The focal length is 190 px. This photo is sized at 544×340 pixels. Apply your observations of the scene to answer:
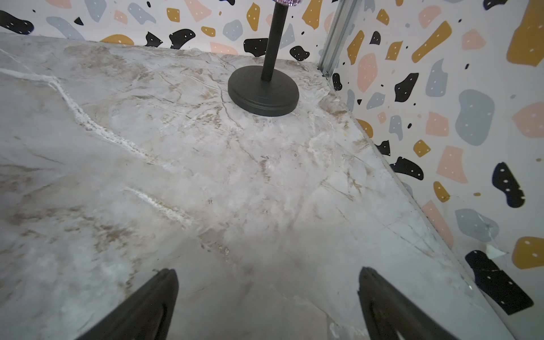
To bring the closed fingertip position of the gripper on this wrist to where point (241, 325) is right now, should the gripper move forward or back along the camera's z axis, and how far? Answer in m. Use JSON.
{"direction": "forward", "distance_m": 0.034}

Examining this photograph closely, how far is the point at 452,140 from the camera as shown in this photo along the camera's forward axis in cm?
25.1

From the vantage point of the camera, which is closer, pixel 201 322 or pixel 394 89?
pixel 201 322

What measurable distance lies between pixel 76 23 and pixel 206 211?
0.39 meters

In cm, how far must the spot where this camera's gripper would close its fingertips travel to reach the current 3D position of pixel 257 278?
6.1

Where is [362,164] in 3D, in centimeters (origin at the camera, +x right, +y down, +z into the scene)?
(12.3, -0.6, 25.0)

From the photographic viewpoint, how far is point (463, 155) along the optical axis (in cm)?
24.0

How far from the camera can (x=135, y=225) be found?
0.15m

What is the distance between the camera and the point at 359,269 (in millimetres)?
166

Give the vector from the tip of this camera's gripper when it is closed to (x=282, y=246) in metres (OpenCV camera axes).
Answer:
(0.012, 0.012, 0.071)

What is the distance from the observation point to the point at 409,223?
0.21 metres

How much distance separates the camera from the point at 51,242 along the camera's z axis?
13.8 centimetres

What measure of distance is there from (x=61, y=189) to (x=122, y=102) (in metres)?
0.12

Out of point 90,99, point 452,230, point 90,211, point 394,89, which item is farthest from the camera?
point 394,89

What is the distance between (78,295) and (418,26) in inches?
18.26

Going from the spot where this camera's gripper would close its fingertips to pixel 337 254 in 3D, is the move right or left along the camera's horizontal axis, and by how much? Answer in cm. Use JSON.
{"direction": "right", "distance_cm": 6.2}

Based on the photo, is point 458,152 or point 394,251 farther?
point 458,152

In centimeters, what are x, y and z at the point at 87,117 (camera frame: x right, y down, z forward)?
(-20.1, -5.3, 21.3)

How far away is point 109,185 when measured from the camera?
0.563 feet

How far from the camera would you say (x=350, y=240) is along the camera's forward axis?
7.14 inches

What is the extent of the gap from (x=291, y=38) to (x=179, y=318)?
0.46m

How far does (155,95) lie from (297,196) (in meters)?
0.23

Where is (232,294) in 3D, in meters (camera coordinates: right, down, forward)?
(-0.026, 0.085, 0.139)

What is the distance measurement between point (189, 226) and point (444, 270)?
23.9 cm

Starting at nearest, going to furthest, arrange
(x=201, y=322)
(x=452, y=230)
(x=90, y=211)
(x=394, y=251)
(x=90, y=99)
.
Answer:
(x=201, y=322), (x=90, y=211), (x=394, y=251), (x=90, y=99), (x=452, y=230)

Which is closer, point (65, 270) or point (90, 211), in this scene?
point (65, 270)

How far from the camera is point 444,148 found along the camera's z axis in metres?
0.26
